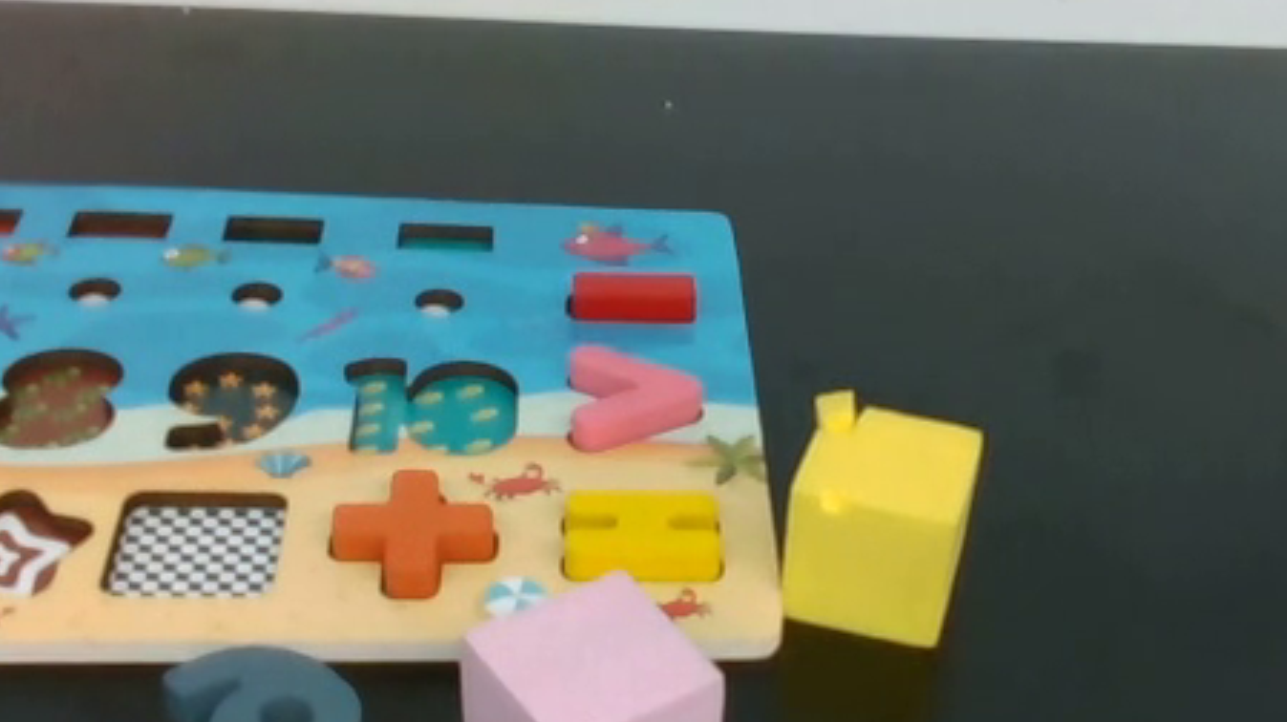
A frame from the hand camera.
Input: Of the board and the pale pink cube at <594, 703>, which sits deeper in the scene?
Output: The board.
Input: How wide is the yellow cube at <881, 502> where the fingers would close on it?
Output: About 3.2 centimeters.
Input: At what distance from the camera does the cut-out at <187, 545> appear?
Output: About 33.2 centimeters.
